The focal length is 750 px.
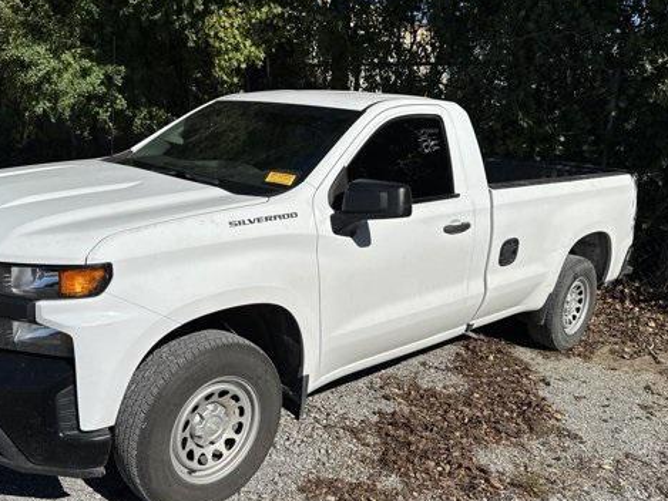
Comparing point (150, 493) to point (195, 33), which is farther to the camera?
point (195, 33)

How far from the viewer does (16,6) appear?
29.5 ft

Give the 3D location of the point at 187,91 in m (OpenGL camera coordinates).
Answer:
(-1.87, 2.03, -9.42)

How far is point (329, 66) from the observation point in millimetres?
8951

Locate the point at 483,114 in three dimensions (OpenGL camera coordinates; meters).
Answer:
(1.47, 1.34, -7.46)

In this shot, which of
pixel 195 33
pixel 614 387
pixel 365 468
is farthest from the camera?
pixel 195 33

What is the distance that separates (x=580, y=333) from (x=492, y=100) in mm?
2665

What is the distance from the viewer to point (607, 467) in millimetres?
4006

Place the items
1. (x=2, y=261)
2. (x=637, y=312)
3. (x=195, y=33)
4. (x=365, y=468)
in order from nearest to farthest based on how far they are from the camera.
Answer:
(x=2, y=261) < (x=365, y=468) < (x=637, y=312) < (x=195, y=33)

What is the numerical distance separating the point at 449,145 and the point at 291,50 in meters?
5.22

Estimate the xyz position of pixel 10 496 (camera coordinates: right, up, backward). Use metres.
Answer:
(-1.43, -1.09, -3.25)

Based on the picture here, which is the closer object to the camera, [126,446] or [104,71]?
[126,446]

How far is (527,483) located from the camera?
375cm

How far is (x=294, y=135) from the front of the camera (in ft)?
12.8

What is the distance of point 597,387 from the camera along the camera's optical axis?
5061mm

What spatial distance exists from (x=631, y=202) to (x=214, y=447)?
386 centimetres

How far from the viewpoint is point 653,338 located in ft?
20.1

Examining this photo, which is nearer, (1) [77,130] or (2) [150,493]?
(2) [150,493]

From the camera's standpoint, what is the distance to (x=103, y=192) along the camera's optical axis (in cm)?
338

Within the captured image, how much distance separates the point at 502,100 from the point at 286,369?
4.58 meters

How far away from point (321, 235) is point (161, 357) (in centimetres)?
93

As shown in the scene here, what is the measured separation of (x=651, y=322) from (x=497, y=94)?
99.0 inches

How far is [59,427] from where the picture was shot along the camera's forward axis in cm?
271
